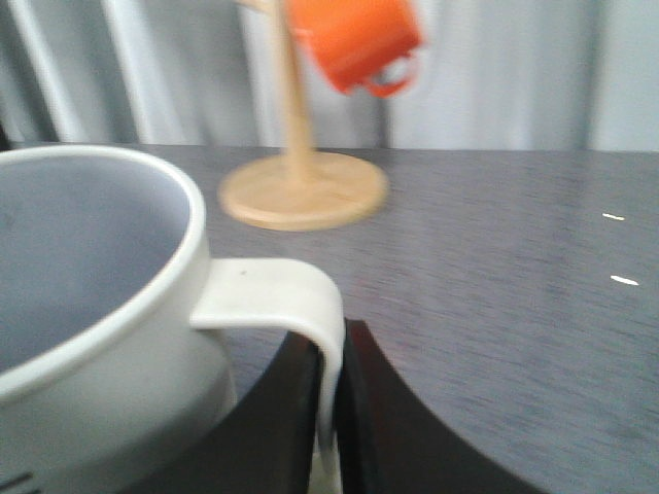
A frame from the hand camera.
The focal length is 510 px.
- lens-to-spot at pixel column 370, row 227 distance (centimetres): 36
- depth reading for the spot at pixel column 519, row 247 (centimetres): 33
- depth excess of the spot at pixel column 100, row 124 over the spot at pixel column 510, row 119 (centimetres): 11
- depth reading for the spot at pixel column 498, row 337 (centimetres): 26
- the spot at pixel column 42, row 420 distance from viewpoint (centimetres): 7
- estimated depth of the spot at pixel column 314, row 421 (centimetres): 9
